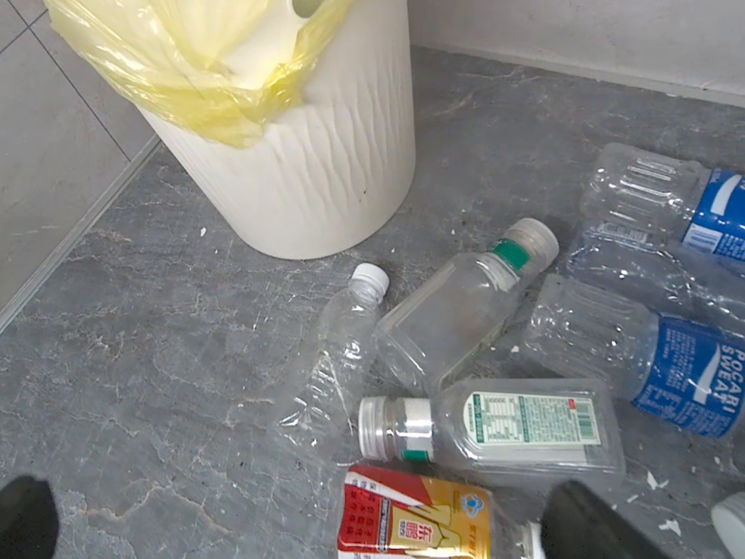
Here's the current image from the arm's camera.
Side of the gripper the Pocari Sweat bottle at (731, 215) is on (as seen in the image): right
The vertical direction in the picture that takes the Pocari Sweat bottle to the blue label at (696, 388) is down.
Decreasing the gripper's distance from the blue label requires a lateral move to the right.
